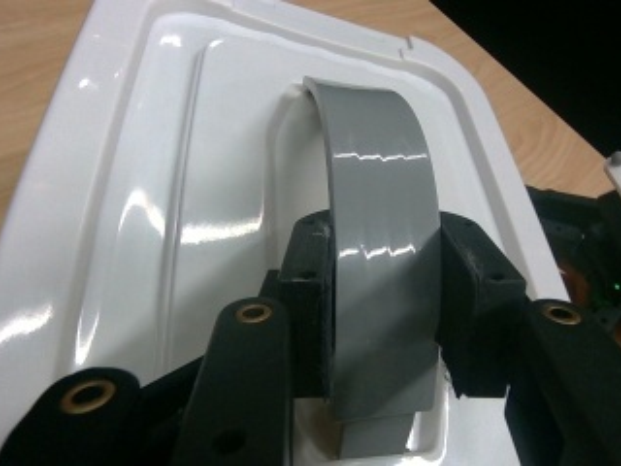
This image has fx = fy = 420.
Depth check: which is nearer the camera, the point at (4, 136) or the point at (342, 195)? The point at (342, 195)
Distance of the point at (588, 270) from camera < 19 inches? Yes
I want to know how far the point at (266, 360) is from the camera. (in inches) 2.5 inches
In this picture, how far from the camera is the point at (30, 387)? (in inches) 3.7 inches
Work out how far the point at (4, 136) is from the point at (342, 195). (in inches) 10.9 inches
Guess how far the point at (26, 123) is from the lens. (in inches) 11.4 inches
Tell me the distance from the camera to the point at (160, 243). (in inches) 5.3 inches
